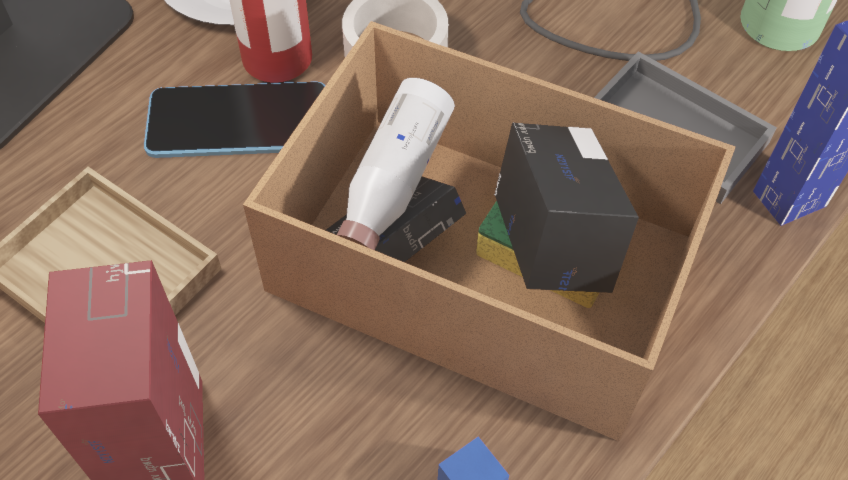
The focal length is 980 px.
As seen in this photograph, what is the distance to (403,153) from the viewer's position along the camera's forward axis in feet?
2.39

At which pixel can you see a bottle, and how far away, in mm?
(395, 160), 725 mm

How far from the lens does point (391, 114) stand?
0.74 metres

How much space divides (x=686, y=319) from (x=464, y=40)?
0.35m

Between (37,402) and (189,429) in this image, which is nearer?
(189,429)

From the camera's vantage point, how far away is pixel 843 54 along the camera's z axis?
26.95 inches

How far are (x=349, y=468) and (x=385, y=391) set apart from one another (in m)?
0.07

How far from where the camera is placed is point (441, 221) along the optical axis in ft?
2.51

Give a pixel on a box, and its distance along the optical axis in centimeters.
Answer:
[563, 209], 64.8 centimeters

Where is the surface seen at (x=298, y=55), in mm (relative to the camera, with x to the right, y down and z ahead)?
(-114, -167, 887)

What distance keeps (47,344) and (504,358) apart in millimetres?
305

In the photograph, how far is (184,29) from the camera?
94.6 cm

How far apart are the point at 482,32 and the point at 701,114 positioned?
222mm

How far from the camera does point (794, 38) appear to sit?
917 mm

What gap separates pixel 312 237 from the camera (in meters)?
0.68

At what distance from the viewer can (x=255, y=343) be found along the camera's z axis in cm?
76.1

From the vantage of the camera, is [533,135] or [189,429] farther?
[533,135]

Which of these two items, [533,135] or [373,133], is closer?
[533,135]

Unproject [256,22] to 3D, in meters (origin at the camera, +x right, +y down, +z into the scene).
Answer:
(-0.144, -0.187, 0.839)
